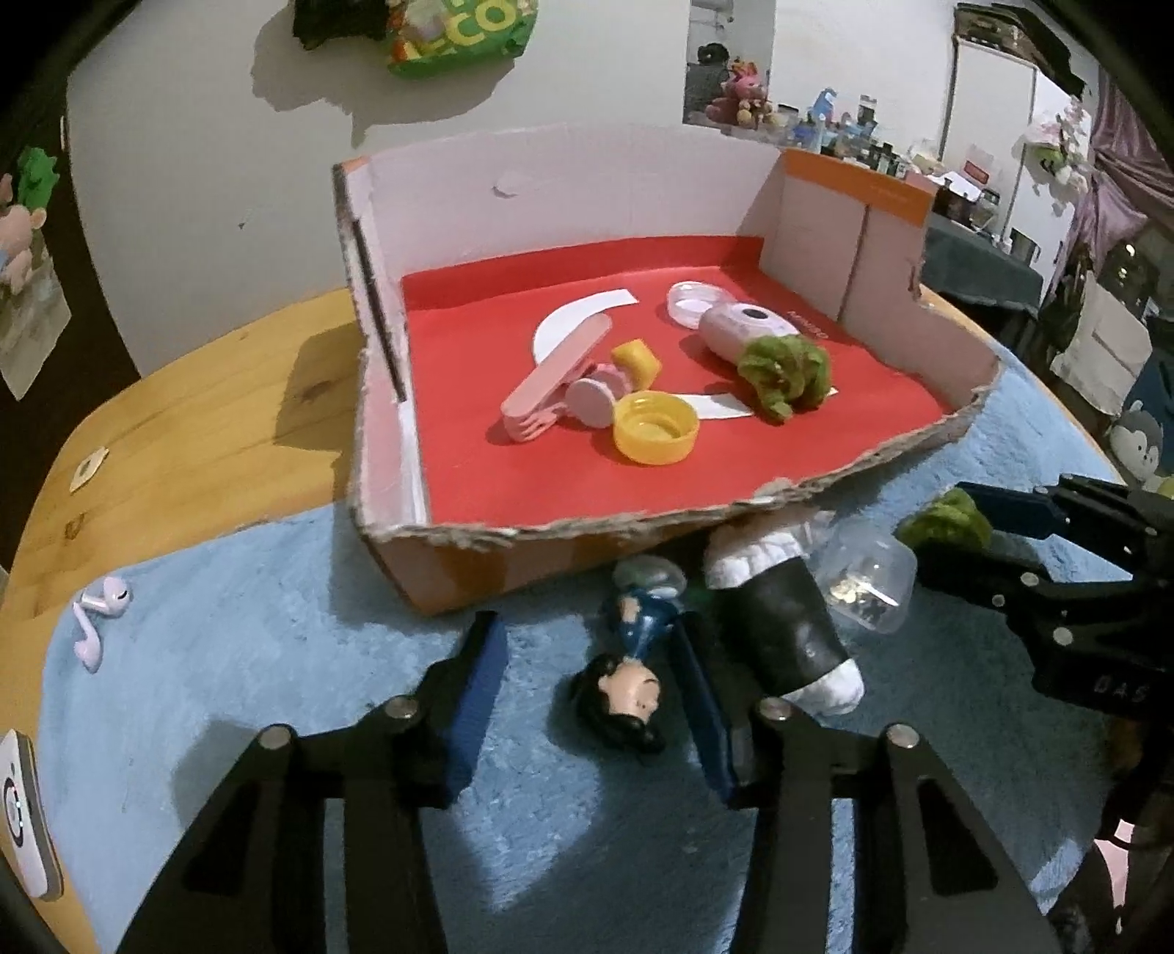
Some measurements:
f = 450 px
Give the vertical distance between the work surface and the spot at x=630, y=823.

0.0 cm

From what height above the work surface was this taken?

12.1 cm

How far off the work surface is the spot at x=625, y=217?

4.2 cm

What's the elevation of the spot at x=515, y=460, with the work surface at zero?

0.0 cm

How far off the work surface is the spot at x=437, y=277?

2.2 cm

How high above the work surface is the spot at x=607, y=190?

6.2 cm

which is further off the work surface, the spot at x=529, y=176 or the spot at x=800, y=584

the spot at x=529, y=176

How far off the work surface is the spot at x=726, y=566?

1.8 cm

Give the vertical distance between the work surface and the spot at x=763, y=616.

1.6 cm

